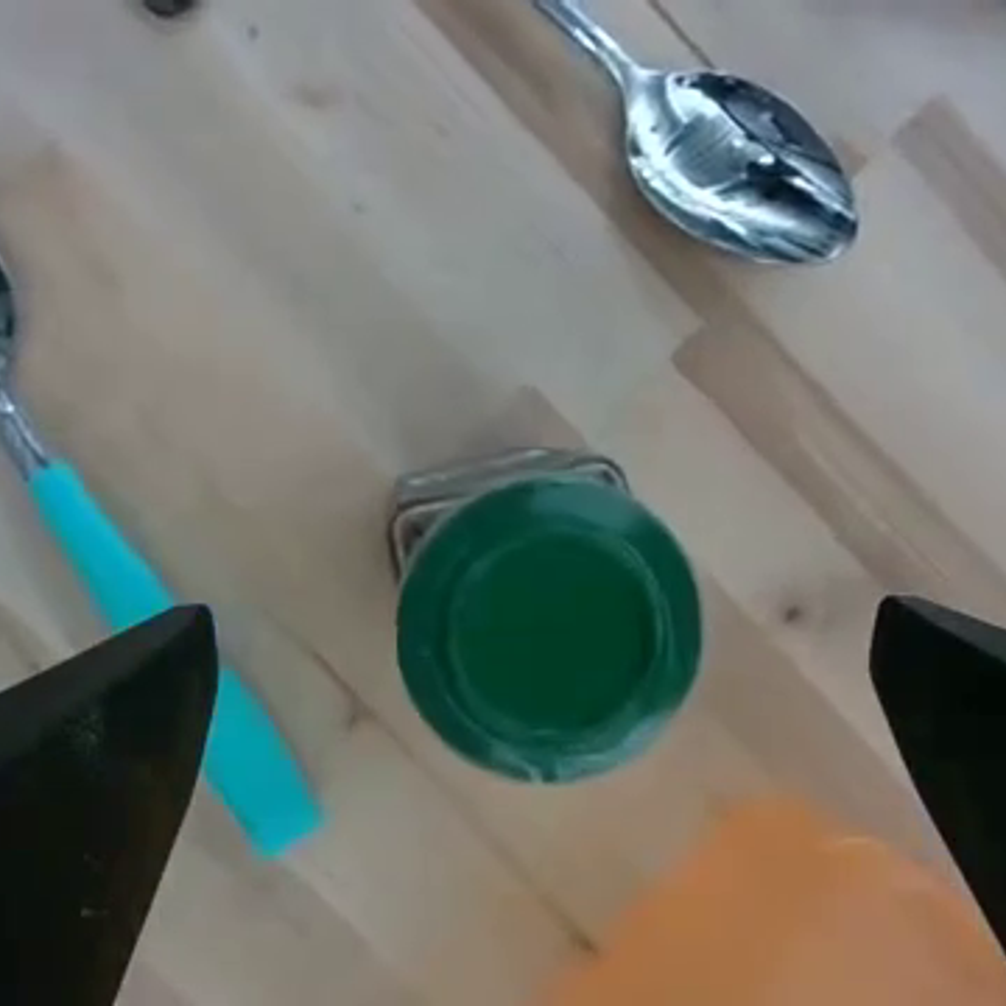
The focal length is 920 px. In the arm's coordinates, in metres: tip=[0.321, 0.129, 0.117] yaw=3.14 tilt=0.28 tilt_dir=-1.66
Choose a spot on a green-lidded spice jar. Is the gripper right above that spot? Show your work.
Green-lidded spice jar: pixel (549, 627)
Spot straight below the gripper: (552, 616)
Gap right in the picture ≈ 0.000 m
Gap up in the picture ≈ -0.002 m
Picture right, in the arm's axes = (cos(yaw), sin(yaw)) = (cos(3.14), sin(3.14)) = (-1.000, 0.002)
Picture up, in the arm's axes = (-sin(yaw), cos(yaw)) = (-0.002, -1.000)
Move = gap right × picture right + gap up × picture up = 0.000 × (-1.000, 0.002) + (-0.002) × (-0.002, -1.000) = (0.000, 0.002) m
New position = tip + move = (0.321, 0.129) + (0.000, 0.002) = (0.321, 0.131) m
Length of the move = √(0.000² + 0.002²) = 0.002 m
Lined up (within 0.02 m)? 0.002 < 0.02, so yes
